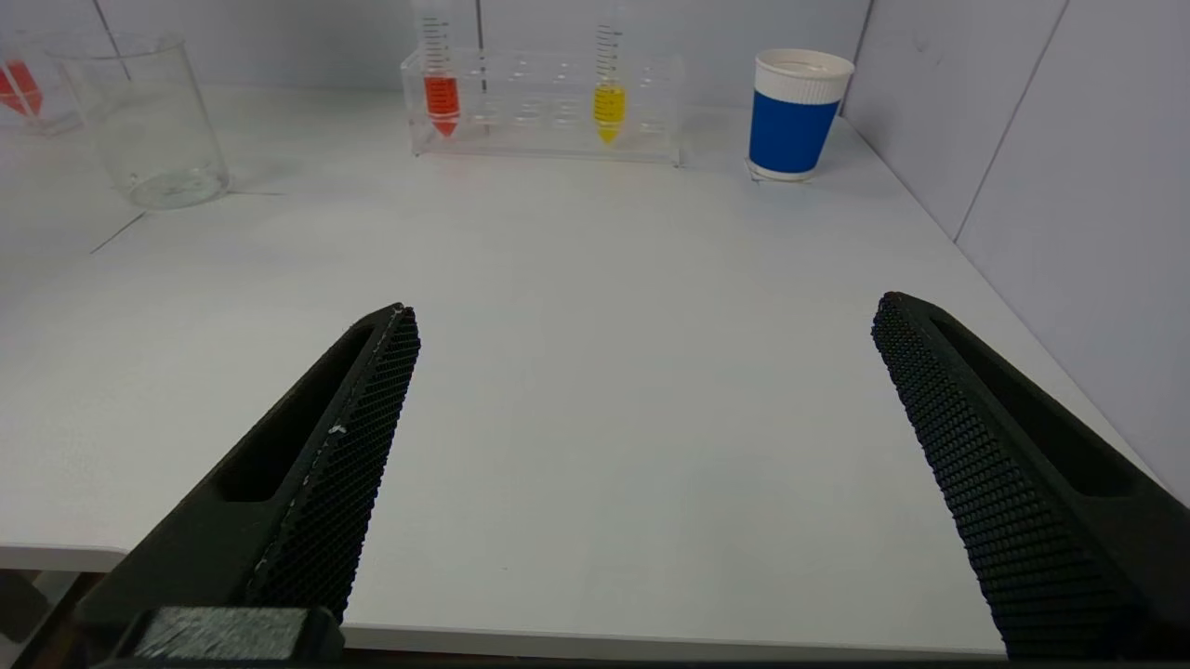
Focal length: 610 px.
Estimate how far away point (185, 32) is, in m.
0.64
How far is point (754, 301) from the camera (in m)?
0.37
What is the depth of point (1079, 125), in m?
0.33
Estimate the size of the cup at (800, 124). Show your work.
True size: about 10.7 cm
Endpoints: (796, 180), (806, 51)
Size in pixels = sqrt((806 - 796)^2 + (180 - 51)^2) = 129 px
